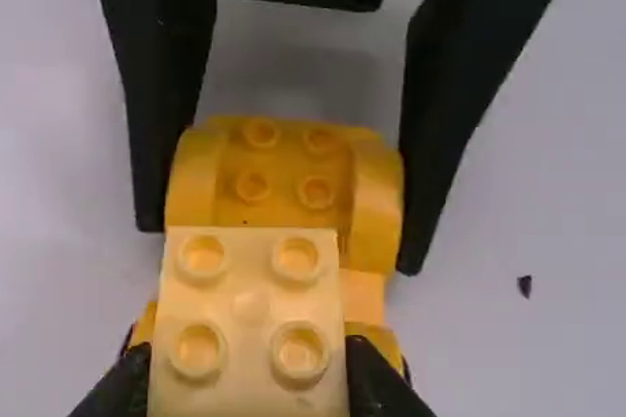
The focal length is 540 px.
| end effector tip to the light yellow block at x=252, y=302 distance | 0.013 meters |
